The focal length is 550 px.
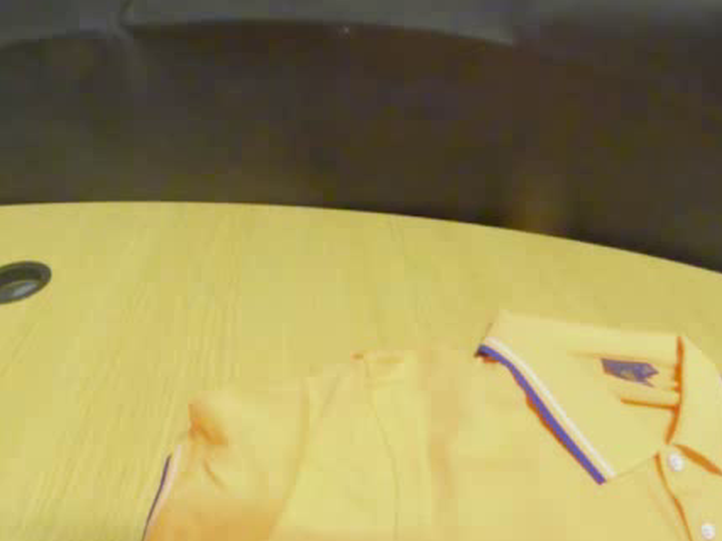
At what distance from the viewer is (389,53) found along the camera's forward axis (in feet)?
1.340

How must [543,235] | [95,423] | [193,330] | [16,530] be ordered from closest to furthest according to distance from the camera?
[16,530] < [95,423] < [193,330] < [543,235]

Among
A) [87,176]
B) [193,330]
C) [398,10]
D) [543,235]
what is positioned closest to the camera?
[193,330]

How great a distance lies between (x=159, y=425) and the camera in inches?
8.75

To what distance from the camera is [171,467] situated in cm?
19.5

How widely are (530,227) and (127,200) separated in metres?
0.368

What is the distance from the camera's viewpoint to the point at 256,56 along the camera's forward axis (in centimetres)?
40.1

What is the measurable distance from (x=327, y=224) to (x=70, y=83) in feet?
0.856

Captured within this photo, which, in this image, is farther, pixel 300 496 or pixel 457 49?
pixel 457 49

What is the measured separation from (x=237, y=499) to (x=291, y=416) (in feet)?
0.189

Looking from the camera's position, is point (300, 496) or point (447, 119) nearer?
point (300, 496)

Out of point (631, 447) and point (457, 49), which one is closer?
point (631, 447)

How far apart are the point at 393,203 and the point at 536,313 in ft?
0.570

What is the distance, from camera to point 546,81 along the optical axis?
42.2 centimetres

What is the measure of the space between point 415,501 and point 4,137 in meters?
0.473

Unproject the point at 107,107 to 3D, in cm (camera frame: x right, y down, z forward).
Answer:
(-20.1, -17.0, 40.7)

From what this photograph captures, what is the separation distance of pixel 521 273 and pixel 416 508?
27.0cm

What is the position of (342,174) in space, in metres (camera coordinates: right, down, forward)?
(-0.013, -0.094, 0.460)

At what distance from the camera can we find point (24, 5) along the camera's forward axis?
353 millimetres

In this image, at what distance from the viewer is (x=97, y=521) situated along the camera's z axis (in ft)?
0.553

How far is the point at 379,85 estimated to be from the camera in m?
0.422

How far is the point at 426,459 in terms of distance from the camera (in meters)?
0.221

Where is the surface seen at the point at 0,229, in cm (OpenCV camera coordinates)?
(-30.0, -5.7, 38.8)
